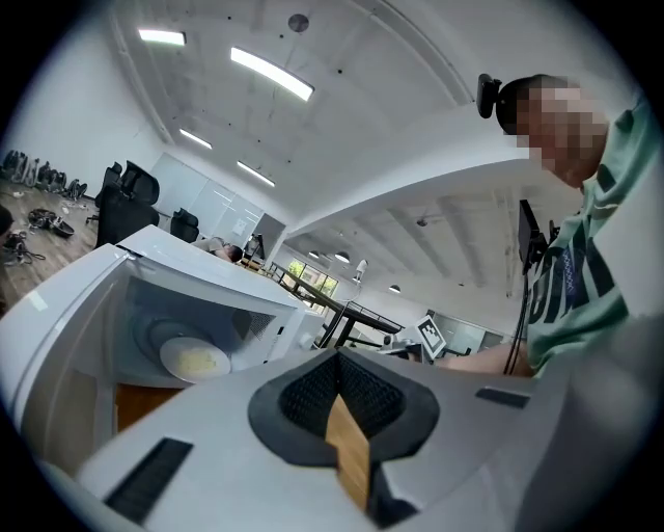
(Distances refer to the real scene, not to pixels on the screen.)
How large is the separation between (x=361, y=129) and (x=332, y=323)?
303.6 centimetres

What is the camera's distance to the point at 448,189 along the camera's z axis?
3.212ft

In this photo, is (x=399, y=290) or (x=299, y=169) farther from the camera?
(x=399, y=290)

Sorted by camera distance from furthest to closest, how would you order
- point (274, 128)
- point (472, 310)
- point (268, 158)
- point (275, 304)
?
1. point (472, 310)
2. point (268, 158)
3. point (274, 128)
4. point (275, 304)

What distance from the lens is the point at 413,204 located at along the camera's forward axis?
3367 mm

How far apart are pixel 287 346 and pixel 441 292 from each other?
715.6 centimetres

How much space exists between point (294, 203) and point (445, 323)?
27.068ft

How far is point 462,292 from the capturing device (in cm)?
519.4

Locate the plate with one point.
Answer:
(194, 360)

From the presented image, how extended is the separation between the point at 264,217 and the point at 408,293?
6.688m

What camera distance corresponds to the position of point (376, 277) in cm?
805.5

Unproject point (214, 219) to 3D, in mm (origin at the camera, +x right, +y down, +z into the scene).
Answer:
(-3771, -1531, 4061)

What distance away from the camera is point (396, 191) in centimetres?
132.0

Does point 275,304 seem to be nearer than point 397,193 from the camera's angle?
Yes

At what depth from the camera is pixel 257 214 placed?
188.64 inches

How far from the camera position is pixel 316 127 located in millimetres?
2466

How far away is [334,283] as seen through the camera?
7.683 metres

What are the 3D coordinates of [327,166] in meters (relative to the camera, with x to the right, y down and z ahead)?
(-0.200, -2.568, 3.531)
